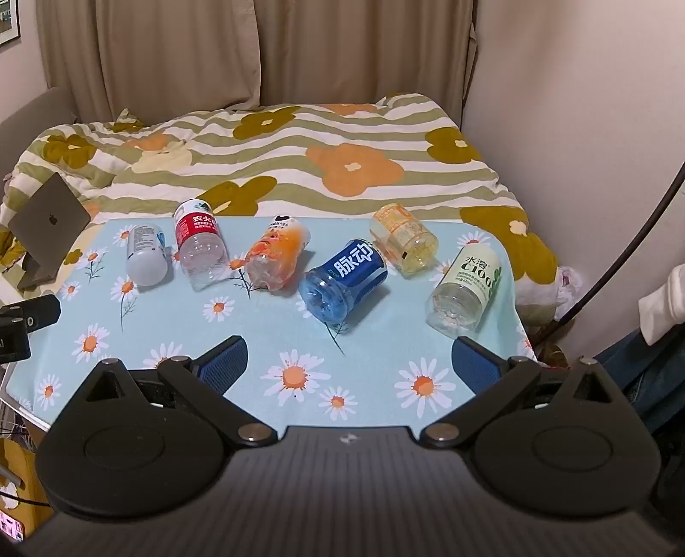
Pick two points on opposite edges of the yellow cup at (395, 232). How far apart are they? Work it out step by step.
Real size ≈ 10.9 cm
Edges: (375, 212), (431, 268)
Apparent size = √((431 - 375)² + (268 - 212)²) = 79 px
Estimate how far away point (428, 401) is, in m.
0.30
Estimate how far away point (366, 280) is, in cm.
34.8
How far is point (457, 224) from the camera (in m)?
0.49
